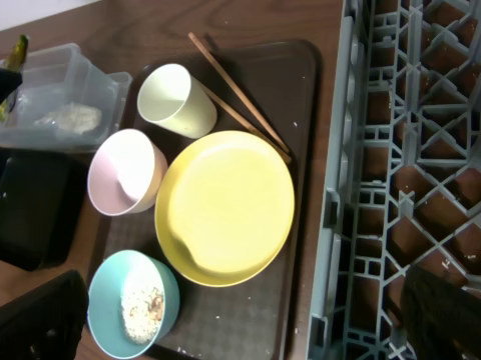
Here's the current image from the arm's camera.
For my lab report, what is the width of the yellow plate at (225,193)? ~7.2 inches.
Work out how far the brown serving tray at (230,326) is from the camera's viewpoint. ~14.1 inches.
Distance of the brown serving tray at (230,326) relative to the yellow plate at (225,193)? ~6.0 inches.
